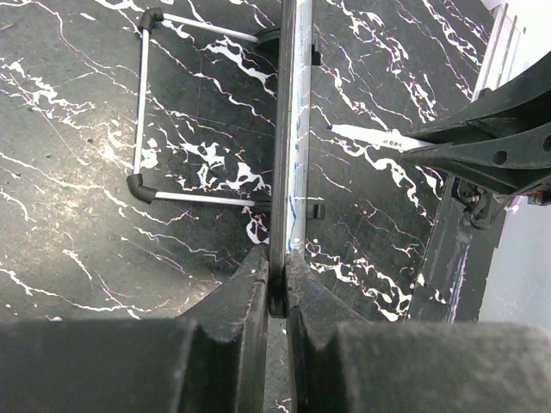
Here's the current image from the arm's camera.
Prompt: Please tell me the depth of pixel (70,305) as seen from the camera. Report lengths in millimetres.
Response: about 255 millimetres

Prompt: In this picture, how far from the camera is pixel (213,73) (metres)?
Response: about 0.33 metres

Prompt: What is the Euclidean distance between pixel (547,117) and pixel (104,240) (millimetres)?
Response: about 295 millimetres

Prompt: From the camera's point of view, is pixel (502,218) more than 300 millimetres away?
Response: yes

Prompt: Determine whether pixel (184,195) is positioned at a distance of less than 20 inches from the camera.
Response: yes

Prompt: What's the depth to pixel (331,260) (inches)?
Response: about 15 inches

